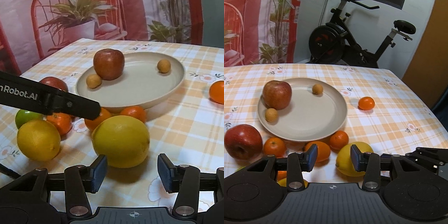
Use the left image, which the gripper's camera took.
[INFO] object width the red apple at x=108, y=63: 0.06 metres
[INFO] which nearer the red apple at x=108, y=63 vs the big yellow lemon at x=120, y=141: the big yellow lemon
